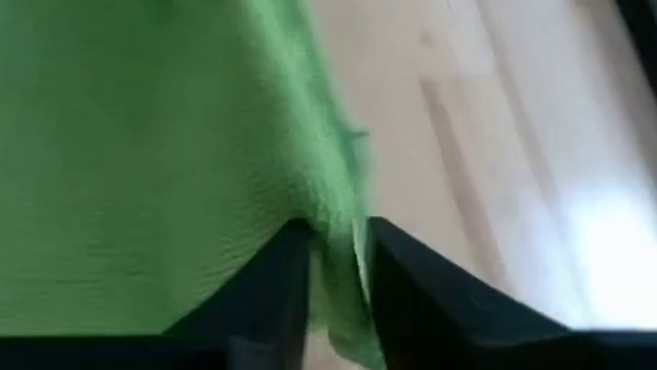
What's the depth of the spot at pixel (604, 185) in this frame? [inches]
9.0 inches, roughly.
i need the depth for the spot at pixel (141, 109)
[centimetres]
That's 14.6 centimetres.
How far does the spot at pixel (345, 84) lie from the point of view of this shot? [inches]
Roughly 7.2 inches from the viewpoint.
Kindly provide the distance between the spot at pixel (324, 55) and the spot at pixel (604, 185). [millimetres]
It comes to 147 millimetres.
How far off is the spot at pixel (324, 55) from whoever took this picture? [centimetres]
The spot at pixel (324, 55) sits about 18.2 centimetres away.
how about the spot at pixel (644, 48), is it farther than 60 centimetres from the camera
No.
